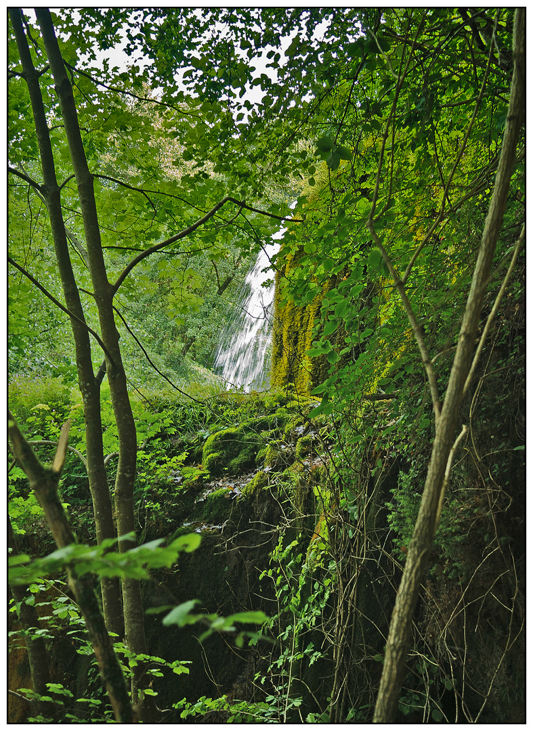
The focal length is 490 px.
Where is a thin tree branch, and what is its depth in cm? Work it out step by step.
Location: (191, 231)
Edges: (112, 288), (303, 219)
Size in pixels = √((303 − 112)² + (288 − 219)²) = 203 px
Actual size ≈ 118.9 cm
Depth = focal length × actual size / size in pixels = 490 × 118.9 / 203 = 287.0 cm
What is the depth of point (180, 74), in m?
3.925
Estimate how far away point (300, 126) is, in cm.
361.7
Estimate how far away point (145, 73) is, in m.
3.986
